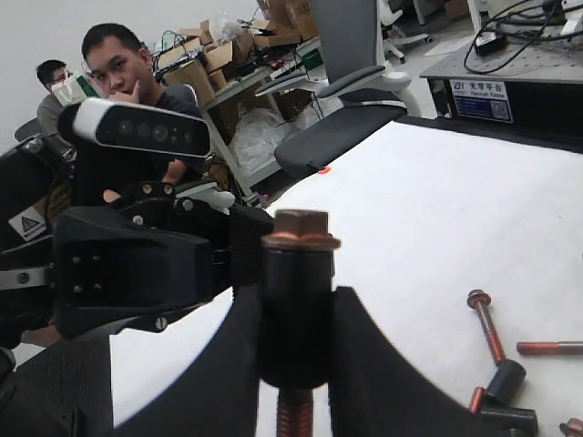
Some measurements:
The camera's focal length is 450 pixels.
Taking the dark sleeve @ (296,314) as the reference, the surface at (397,133) is farther away by 27 inches.
Taking the surface at (430,156) as the reference, the surface at (260,29) is farther away by 75 inches.
Taking the surface at (382,378) as the reference, the bolt @ (301,230) is farther away by 1 inch.
Taking the surface at (338,276) as the reference, the surface at (393,24) is farther away by 150 inches.
The surface at (14,44) has a depth from the camera of 119 inches.
The direct distance between the surface at (397,133) and the surface at (382,378) works out to 30 inches.
